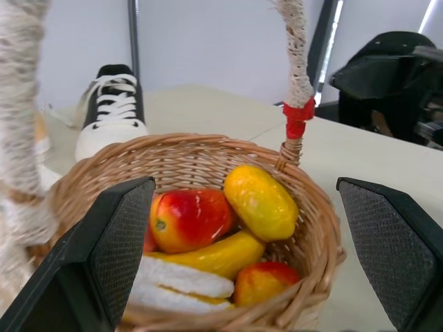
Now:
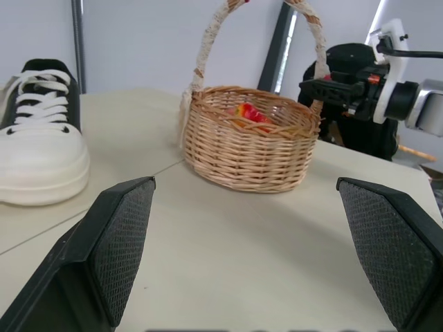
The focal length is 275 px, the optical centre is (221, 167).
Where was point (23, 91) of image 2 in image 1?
[102, 93]
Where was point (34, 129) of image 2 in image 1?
[112, 124]
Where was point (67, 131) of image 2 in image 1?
[137, 125]
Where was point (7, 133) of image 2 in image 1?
[93, 128]
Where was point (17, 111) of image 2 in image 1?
[98, 110]
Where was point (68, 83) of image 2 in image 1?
[135, 84]
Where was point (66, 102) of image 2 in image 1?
[135, 101]
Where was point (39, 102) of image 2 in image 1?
[114, 101]
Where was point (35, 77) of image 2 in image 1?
[110, 81]
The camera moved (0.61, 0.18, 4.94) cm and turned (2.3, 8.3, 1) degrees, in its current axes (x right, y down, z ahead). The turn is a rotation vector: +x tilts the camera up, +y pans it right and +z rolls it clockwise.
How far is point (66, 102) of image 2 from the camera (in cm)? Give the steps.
Same point in image 1: (135, 101)
Lens distortion: small
With the camera's turn undone = (135, 101) rotated by (-2.3, -8.3, -1) degrees = (89, 111)
Shift in x = 89 - 66 = 23 px
Pixels from centre = 89 - 221 = -132 px
Depth = (focal length · move right - pixels from centre · move ahead) / shift = (275 · 0.61 - (-132) · 4.94) / 23 = (167.75 - (-652.08)) / 23 = 819.83 / 23 = 35.6 cm
